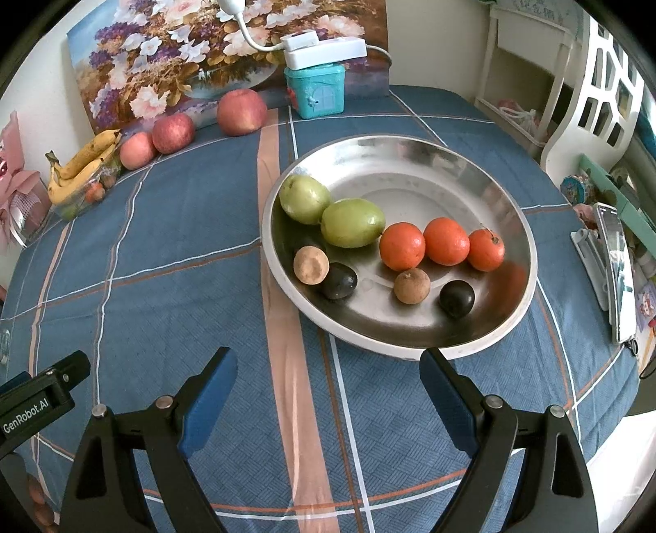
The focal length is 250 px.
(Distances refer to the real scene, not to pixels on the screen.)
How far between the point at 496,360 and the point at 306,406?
145 millimetres

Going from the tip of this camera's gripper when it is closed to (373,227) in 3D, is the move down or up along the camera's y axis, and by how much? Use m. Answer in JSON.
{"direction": "up", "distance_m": 0.077}

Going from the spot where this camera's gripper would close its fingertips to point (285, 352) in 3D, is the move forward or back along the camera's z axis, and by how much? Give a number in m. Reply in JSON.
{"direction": "forward", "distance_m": 0.040}

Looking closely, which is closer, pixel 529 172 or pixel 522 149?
pixel 529 172

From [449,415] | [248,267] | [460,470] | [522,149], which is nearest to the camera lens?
[449,415]

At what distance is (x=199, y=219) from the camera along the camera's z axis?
0.235m

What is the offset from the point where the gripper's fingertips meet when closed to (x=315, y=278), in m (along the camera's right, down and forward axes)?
(-0.009, -0.038, 0.038)

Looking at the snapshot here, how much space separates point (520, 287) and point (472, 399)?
0.136m

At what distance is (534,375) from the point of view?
0.464 ft

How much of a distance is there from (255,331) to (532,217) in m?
0.323

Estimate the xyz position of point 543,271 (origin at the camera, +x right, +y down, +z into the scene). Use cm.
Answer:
(21.9, -1.0, 18.5)

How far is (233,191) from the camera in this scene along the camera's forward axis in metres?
0.249

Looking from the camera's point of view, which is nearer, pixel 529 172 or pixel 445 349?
pixel 445 349

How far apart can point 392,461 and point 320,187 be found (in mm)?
206

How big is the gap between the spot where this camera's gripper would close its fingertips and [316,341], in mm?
44

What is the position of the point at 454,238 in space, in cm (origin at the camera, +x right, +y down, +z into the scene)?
(9.6, -3.2, 17.1)

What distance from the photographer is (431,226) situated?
0.182m

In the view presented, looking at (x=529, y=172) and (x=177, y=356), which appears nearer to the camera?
(x=177, y=356)

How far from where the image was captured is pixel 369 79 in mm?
341

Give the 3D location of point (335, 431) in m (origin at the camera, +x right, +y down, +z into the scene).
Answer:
(0.005, 0.097, 0.142)

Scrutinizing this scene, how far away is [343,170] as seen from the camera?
24.5 centimetres

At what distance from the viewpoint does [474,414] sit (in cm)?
6.0

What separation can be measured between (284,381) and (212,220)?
6.81 inches

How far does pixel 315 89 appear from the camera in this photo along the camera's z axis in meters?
0.286

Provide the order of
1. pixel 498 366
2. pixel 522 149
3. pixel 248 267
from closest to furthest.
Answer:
pixel 498 366, pixel 248 267, pixel 522 149

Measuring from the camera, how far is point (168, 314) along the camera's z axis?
18.7 cm

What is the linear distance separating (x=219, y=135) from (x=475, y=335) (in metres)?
0.425
